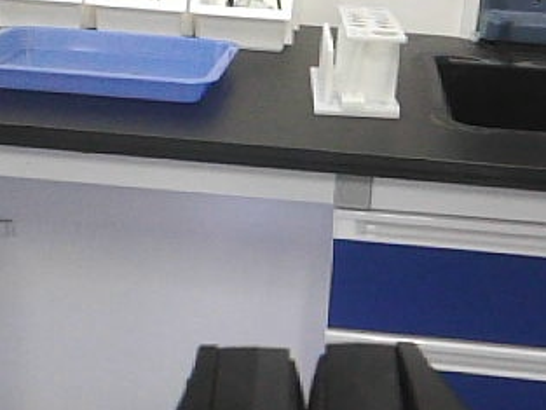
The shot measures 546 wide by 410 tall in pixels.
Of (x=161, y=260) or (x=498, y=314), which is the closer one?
(x=498, y=314)

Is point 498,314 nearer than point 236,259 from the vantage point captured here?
Yes

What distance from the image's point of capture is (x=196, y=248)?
1340 mm

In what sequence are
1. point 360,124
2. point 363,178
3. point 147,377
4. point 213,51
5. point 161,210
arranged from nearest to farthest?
point 363,178, point 360,124, point 213,51, point 161,210, point 147,377

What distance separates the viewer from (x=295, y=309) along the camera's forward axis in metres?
1.357

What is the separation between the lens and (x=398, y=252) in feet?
3.029

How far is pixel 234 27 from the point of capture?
4.278 feet

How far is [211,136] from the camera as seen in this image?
2.939 ft

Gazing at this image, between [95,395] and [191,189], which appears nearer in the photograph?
[191,189]

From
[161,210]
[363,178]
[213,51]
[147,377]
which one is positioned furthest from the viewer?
[147,377]

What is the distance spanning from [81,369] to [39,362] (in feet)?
0.229

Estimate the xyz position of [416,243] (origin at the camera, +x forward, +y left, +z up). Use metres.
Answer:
(0.917, -0.152, -0.041)

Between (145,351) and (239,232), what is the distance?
0.263 metres

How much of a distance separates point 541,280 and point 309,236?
0.461m

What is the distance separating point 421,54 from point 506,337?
1.820ft

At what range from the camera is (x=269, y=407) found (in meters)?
0.099

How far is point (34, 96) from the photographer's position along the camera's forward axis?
3.295ft

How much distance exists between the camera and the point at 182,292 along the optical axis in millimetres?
1369

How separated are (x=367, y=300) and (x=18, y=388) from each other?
761mm

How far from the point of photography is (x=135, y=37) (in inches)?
47.62

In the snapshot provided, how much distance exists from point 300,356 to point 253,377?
1.308m

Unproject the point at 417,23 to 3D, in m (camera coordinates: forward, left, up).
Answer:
(1.536, -0.260, 0.326)

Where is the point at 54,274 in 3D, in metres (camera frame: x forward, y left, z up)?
(1.384, 0.343, -0.110)
